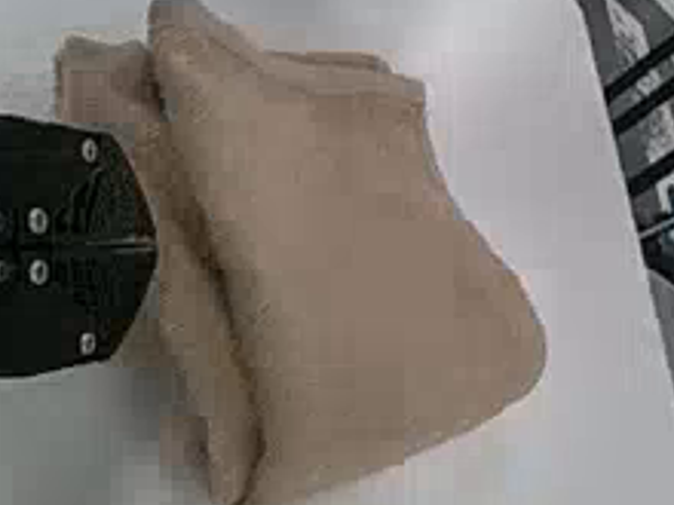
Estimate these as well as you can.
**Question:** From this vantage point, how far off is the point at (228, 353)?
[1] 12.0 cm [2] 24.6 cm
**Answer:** 2

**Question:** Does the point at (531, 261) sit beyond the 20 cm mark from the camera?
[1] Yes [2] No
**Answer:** 1

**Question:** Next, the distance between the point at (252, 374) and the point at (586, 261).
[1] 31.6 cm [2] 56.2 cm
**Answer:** 1

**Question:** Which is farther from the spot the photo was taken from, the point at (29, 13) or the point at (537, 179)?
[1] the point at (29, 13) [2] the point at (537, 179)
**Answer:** 2

